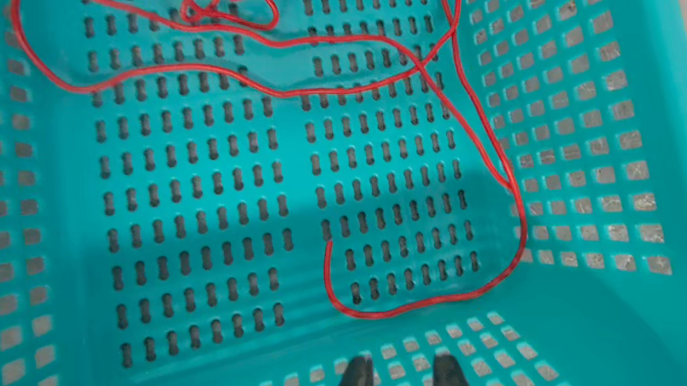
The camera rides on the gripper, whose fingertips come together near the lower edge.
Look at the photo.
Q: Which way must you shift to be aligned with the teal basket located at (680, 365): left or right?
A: right
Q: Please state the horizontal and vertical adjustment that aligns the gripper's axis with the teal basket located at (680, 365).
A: right 94 mm, down 42 mm
